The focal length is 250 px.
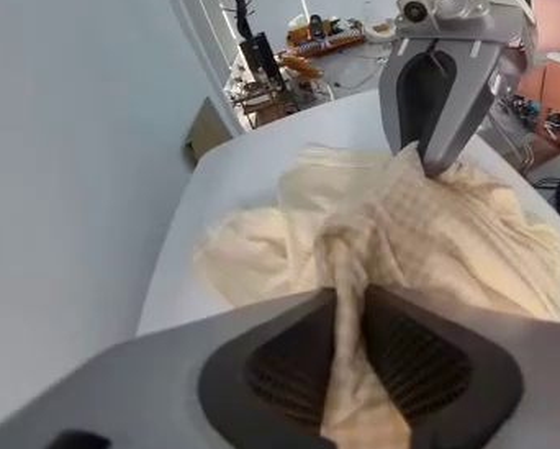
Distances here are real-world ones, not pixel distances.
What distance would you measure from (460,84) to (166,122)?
3.064 feet

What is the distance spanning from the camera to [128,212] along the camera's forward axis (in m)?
0.554

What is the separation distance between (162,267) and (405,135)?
1.421ft

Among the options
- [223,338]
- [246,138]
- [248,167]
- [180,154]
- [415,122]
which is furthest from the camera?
[180,154]

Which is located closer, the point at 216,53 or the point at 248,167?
the point at 248,167

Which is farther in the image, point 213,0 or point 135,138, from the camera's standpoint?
point 213,0

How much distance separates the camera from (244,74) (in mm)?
3096

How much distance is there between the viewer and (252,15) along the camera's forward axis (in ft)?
12.612

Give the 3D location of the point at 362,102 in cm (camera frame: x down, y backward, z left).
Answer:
(-28.1, -50.0, -18.4)

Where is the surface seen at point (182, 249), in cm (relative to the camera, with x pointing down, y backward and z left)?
(4.7, -44.6, 17.1)

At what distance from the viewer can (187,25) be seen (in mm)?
1203

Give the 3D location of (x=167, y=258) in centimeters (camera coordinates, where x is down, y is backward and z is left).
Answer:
(6.3, -45.0, 19.9)

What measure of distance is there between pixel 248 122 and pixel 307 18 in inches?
152.55

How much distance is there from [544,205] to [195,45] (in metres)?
1.773

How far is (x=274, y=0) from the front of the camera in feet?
12.022

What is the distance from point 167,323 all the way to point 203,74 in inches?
58.97

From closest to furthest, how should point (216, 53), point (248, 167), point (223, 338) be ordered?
1. point (223, 338)
2. point (248, 167)
3. point (216, 53)

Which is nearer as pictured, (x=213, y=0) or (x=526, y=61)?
(x=526, y=61)

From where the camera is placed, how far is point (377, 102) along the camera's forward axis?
1.558 ft

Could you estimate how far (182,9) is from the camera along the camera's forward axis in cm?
113.1

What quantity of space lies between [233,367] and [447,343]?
0.193ft

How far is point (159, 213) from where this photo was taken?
0.665 meters

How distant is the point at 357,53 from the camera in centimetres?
391.5
